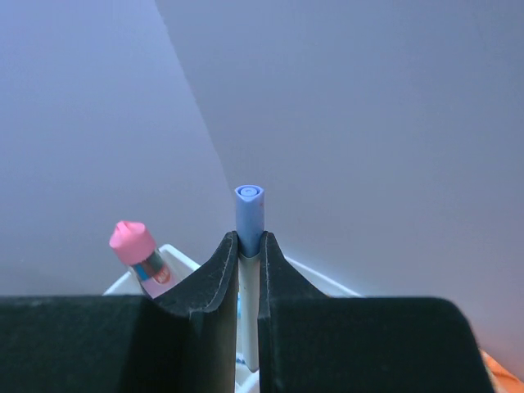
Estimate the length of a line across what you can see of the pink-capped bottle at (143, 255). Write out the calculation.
True size ≈ 3.4 cm
Edges: (129, 265), (155, 248)
Apparent size = √((155 − 129)² + (265 − 248)²) = 31 px
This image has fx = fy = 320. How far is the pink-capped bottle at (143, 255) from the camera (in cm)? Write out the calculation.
Distance = focal length × true size / apparent size = 320 × 3.4 / 31 = 35.1 cm
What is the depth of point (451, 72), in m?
0.295
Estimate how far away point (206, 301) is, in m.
0.074
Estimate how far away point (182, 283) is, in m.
0.089
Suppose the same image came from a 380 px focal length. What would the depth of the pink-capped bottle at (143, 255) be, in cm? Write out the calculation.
Distance = focal length × true size / apparent size = 380 × 3.4 / 31 = 41.7 cm
